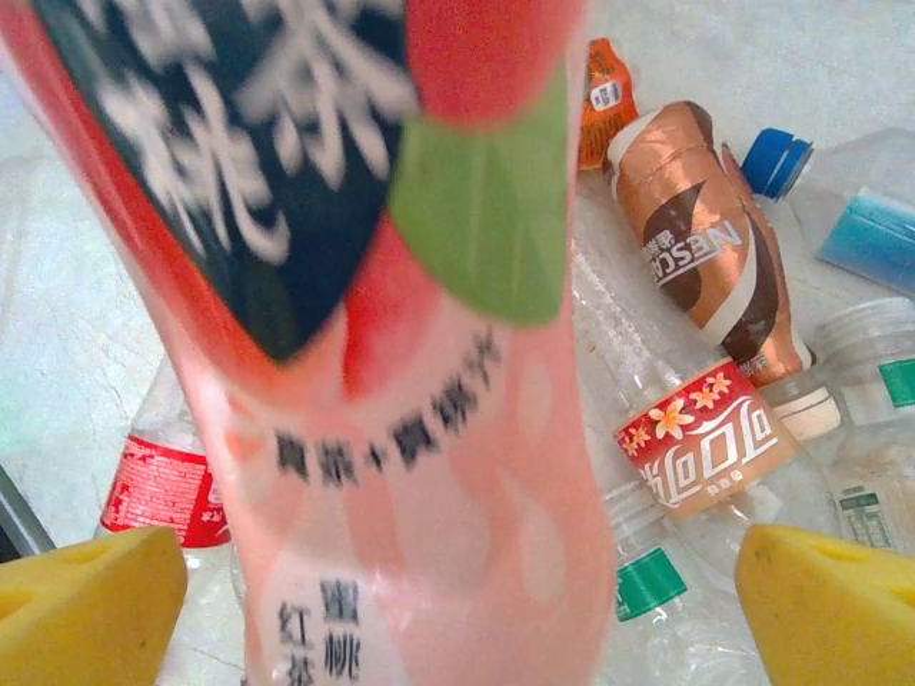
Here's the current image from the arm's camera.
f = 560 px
which way to nudge the arm for the blue cap at pixel x=777, y=157, left or right right
which way to nudge the arm for the red flowered label at pixel x=712, y=436, left or right right
Along the gripper frame's vertical axis, how far is the blue cap at pixel x=777, y=157 from where the gripper points? up 3.5 centimetres
